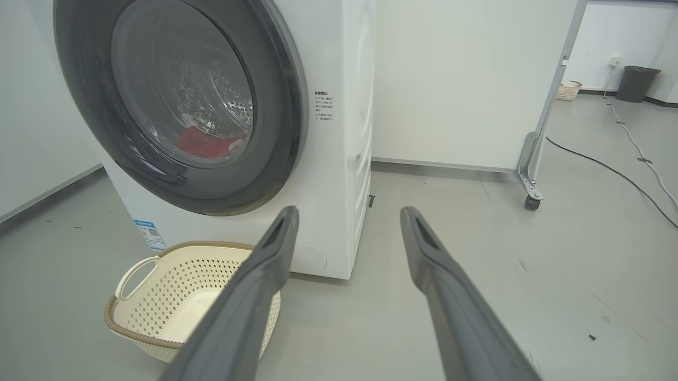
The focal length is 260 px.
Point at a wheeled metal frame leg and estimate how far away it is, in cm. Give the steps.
Position in the image: (528, 183)
Endpoints: (525, 141), (530, 209)
Size in pixels = √((530 − 525)² + (209 − 141)²) = 68 px
Real size ≈ 24.4 cm
Depth = focal length × real size / size in pixels = 260 × 24.4 / 68 = 93.3 cm
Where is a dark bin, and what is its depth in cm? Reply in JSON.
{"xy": [627, 91], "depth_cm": 193.9}
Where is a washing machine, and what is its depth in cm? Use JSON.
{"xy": [222, 85], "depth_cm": 48.3}
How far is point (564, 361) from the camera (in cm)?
48.8
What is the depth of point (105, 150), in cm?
51.7
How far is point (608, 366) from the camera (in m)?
0.472
